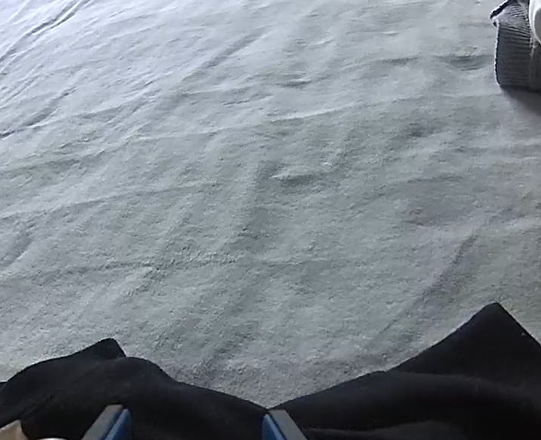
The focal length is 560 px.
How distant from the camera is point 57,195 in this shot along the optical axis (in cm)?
33.8

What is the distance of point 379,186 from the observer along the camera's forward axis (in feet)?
0.902

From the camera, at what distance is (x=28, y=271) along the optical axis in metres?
0.281

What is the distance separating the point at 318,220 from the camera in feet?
0.871

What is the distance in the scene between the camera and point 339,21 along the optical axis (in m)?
0.453

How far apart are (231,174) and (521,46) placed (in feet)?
0.637

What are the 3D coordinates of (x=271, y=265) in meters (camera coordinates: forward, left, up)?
(0.247, -0.001, -0.020)

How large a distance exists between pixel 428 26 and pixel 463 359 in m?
0.316

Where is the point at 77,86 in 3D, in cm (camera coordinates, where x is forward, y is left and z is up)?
(47.3, 17.0, 12.4)

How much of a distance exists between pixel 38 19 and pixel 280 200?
629mm

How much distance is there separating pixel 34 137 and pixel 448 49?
1.046ft

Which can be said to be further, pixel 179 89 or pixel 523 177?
pixel 179 89

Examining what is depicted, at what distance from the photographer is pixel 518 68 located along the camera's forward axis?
0.308 m

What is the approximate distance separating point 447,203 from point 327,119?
105 millimetres

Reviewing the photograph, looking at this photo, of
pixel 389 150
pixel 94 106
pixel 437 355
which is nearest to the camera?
pixel 437 355

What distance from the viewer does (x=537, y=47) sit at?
300mm

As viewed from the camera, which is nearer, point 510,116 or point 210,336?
point 210,336

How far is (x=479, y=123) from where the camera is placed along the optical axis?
29.9 centimetres

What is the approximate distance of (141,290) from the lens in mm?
250

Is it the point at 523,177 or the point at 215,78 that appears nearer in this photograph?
the point at 523,177

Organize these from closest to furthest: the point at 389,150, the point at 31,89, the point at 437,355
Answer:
the point at 437,355 < the point at 389,150 < the point at 31,89

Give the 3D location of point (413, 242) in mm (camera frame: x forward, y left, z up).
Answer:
(241, -63, -9)

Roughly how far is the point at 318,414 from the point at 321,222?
0.125m
